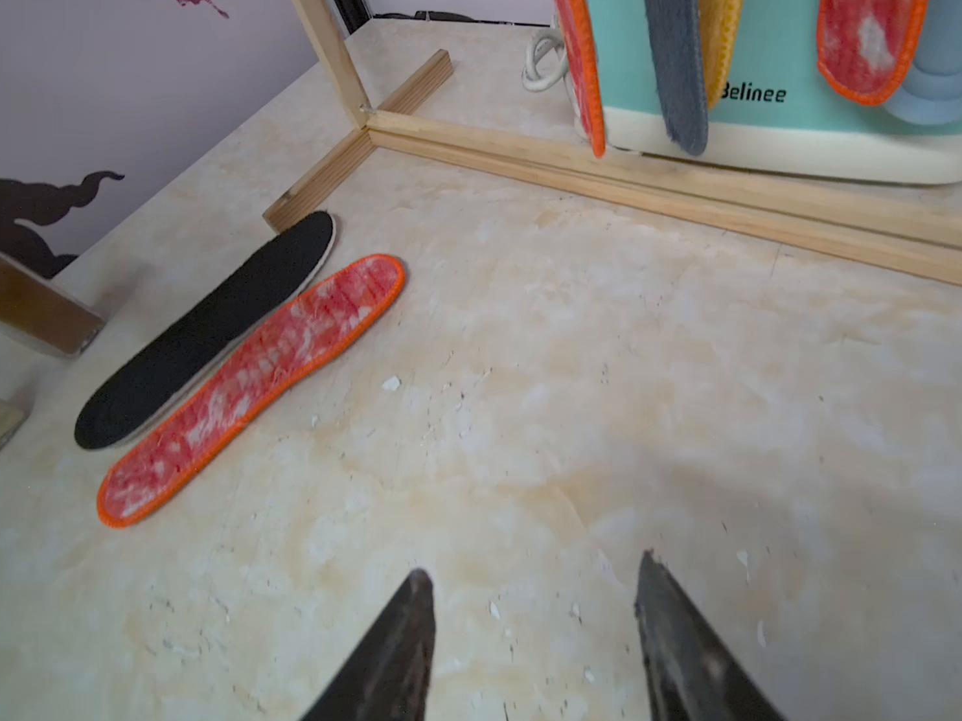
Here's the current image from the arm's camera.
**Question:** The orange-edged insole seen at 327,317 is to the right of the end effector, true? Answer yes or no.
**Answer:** no

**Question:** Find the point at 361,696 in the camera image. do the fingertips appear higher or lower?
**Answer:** higher

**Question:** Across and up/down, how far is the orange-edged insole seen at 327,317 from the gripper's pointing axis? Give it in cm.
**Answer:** left by 15.8 cm and down by 4.3 cm

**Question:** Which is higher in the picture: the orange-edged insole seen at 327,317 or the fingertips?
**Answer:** the orange-edged insole seen at 327,317

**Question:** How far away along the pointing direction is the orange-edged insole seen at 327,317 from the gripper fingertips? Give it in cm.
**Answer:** 23.7 cm

